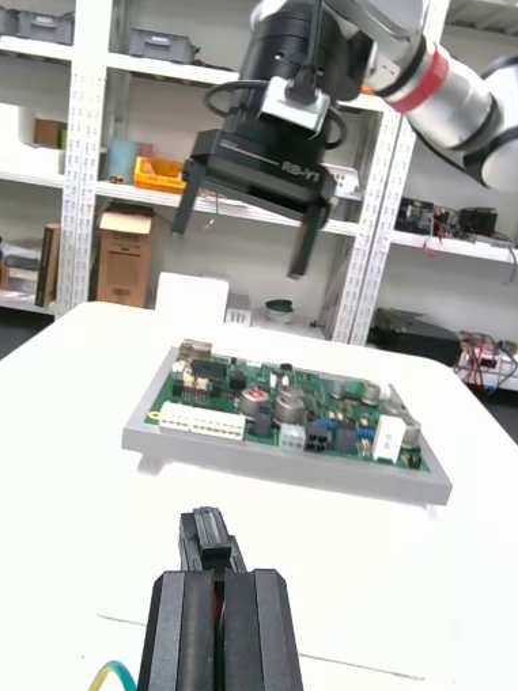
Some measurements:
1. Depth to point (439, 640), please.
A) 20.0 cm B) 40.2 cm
B
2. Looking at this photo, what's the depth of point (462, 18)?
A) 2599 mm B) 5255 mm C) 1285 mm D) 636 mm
A
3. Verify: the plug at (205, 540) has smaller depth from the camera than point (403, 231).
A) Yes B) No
A
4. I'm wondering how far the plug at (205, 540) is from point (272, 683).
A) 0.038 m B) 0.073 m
A
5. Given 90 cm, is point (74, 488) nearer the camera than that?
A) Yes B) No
A
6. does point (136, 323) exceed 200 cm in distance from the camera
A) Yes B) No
B
